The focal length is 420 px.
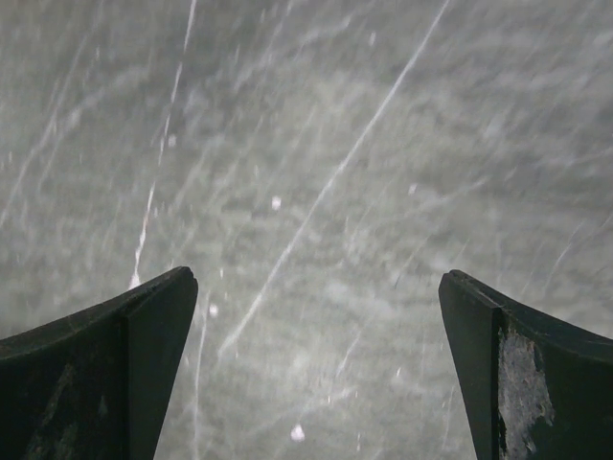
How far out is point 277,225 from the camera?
0.301 meters

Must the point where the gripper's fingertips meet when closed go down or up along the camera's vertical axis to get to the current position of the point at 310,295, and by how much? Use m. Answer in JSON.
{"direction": "down", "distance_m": 0.027}

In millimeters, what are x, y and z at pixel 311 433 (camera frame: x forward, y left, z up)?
(280, -4, -137)

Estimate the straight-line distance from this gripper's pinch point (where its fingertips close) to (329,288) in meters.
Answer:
0.134

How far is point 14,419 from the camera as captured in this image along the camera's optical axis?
70 mm

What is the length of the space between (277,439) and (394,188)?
0.624ft

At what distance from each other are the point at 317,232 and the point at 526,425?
0.698 feet

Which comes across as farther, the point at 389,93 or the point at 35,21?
the point at 35,21

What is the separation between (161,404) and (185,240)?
221 millimetres

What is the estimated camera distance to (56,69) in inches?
16.28

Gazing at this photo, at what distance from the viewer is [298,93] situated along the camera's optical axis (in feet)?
0.988

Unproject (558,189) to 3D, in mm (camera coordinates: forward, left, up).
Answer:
(227, -144, 23)

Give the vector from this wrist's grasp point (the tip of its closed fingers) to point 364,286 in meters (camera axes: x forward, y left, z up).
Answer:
(0.122, -0.034, -0.019)

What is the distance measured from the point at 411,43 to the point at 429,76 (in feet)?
0.087

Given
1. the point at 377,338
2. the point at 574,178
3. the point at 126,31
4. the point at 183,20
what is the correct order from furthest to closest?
the point at 126,31 → the point at 183,20 → the point at 377,338 → the point at 574,178

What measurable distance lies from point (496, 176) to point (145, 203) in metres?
0.273

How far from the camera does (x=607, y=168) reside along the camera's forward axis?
21.7cm

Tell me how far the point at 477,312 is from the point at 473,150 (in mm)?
166

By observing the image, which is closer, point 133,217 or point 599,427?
point 599,427

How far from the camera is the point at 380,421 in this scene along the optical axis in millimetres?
261

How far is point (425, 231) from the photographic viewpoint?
25.6 centimetres

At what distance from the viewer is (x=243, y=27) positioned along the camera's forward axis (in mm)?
325

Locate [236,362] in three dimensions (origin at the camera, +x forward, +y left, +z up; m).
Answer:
(0.308, 0.051, -0.097)

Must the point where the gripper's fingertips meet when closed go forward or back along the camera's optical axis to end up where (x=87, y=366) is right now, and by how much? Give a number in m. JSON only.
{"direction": "back", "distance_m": 0.060}

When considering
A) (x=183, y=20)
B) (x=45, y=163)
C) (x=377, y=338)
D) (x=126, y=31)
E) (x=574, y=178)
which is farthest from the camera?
(x=45, y=163)

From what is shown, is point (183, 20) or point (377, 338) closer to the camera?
point (377, 338)

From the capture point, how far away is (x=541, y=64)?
23.5 cm
